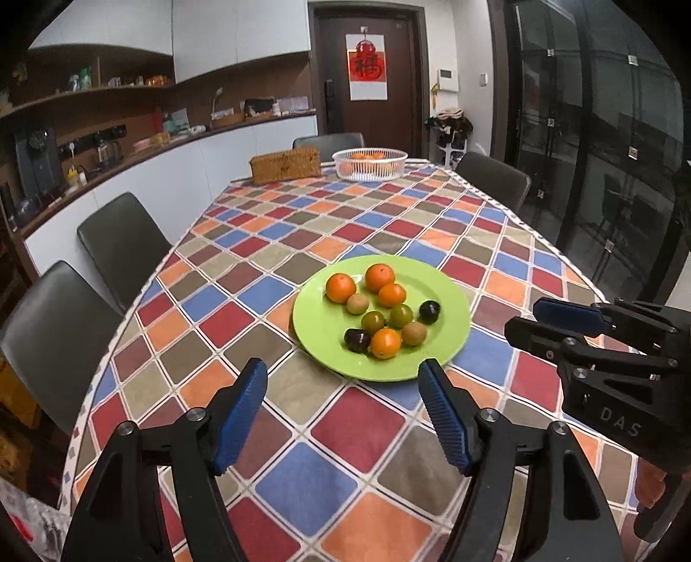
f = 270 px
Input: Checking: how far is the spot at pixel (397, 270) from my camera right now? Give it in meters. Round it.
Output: approx. 0.37 m
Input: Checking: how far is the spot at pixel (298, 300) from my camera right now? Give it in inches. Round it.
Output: approx. 13 in
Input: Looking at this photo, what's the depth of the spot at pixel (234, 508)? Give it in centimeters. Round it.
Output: approx. 16 cm
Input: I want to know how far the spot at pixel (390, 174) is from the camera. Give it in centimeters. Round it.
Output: approx. 78 cm
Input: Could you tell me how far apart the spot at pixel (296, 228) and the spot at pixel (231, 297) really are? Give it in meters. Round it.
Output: approx. 0.23 m
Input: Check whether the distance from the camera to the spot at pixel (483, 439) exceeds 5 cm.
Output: yes
